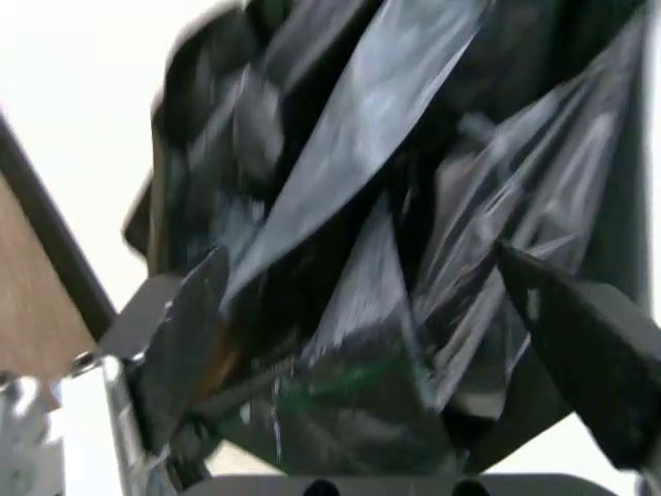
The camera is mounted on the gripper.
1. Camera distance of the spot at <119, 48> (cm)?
37.7
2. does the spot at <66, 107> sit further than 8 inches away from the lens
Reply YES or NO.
YES
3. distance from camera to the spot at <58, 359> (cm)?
41.7
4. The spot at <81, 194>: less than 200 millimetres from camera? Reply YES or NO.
NO
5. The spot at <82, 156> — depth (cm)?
42.2
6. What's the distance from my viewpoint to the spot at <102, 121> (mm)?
401
